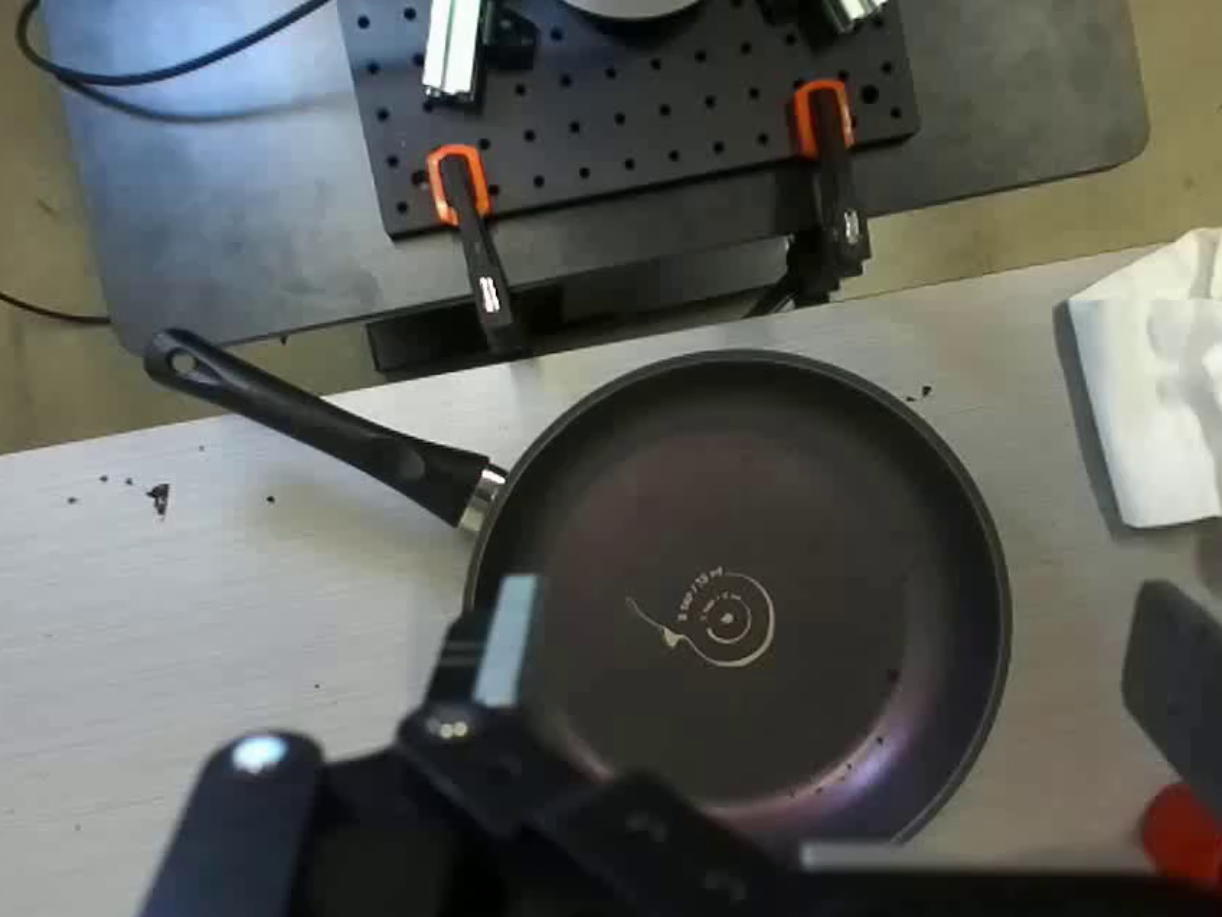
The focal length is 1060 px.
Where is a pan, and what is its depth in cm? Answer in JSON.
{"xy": [744, 555], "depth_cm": 65.5}
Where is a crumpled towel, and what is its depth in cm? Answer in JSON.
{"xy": [1214, 395], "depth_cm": 66.5}
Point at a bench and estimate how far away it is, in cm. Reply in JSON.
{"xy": [146, 610], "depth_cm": 64.9}
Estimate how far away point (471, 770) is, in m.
0.106
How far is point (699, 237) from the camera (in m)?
0.615
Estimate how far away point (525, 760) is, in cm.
10.8
